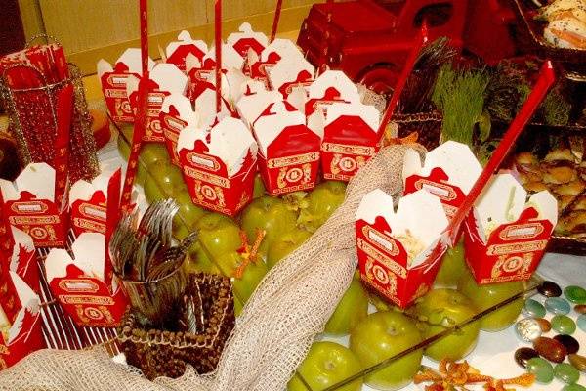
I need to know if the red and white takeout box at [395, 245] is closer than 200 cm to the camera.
Yes
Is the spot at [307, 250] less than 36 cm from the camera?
No
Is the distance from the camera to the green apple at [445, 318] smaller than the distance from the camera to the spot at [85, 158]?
Yes
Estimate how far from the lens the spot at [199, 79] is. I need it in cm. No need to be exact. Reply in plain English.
The distance from the camera to the spot at [199, 79] is 110 cm.
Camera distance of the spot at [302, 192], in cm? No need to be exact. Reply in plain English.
The spot at [302, 192] appears at a camera distance of 96 cm.
